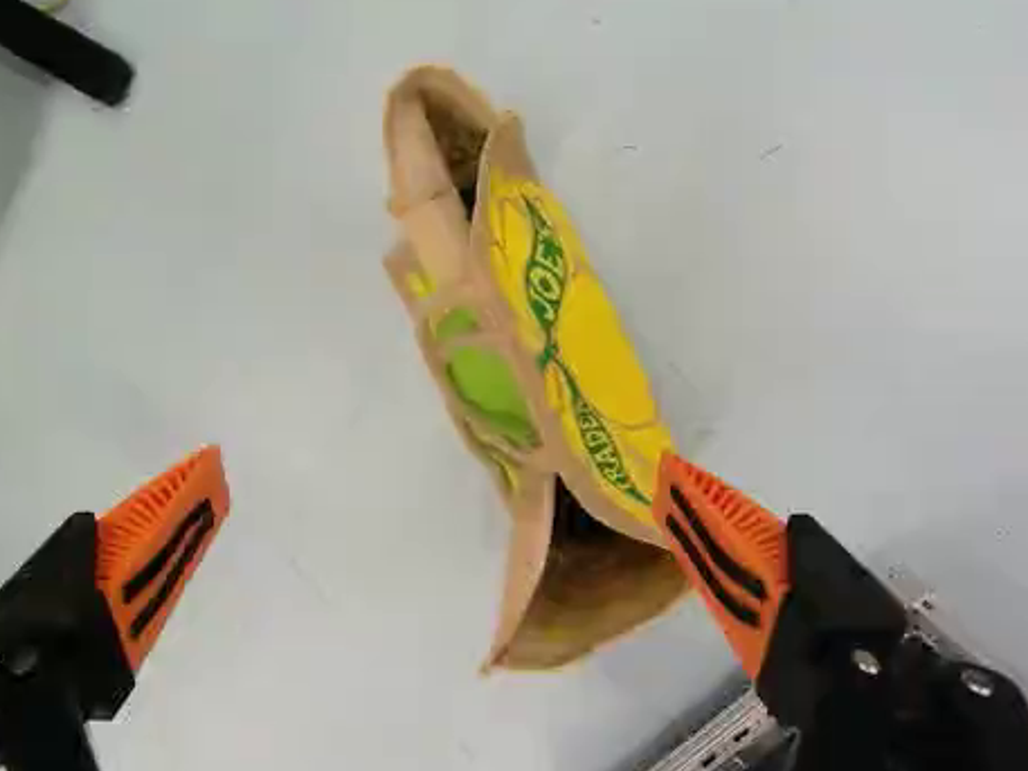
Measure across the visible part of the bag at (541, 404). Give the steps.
Physical size ≈ 42.4 cm
Endpoints: (458, 76), (601, 641)
Apparent size = √((601 - 458)² + (641 - 76)²) = 583 px
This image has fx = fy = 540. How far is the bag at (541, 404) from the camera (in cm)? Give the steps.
Distance = focal length · physical size / apparent size = 540 · 42.4 / 583 = 39.3 cm
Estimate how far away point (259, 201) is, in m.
0.72
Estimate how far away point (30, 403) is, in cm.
81.7
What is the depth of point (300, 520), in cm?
76.4
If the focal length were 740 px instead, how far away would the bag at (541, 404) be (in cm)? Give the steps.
Distance = focal length · physical size / apparent size = 740 · 42.4 / 583 = 53.8 cm
